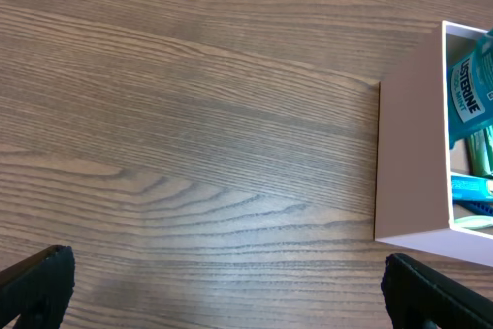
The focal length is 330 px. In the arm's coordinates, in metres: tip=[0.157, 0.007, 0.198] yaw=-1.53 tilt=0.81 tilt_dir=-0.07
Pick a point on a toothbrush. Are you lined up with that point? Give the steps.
Toothbrush: pixel (476, 222)
Going straight down, the gripper lands at: (197, 267)
Error right in the picture ~ 0.282 m
Error up in the picture ~ 0.047 m
Picture right, in the arm's axes = (cos(yaw), sin(yaw)) = (cos(-1.53), sin(-1.53)) = (0.041, -0.999)
Picture up, in the arm's axes = (-sin(yaw), cos(yaw)) = (0.999, 0.041)
Move = error right * picture right + error up * picture up = 0.282 * (0.041, -0.999) + 0.047 * (0.999, 0.041) = (0.059, -0.280) m
New position = tip + move = (0.157, 0.007) + (0.059, -0.280) = (0.216, -0.273) m
Length of the move = sqrt(0.059**2 + (-0.280)**2) = 0.286 m
Lined up (within 0.02 m)? 0.286 >= 0.02, so no
